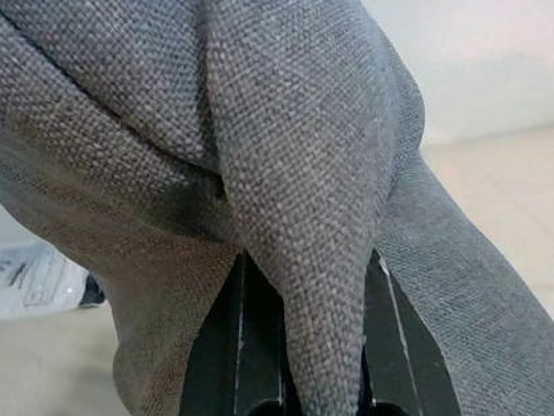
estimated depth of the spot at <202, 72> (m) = 0.07
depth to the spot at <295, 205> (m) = 0.07
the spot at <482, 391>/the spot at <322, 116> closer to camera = spot at <322, 116>
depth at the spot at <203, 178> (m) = 0.08
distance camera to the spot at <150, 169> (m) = 0.08
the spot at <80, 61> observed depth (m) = 0.07
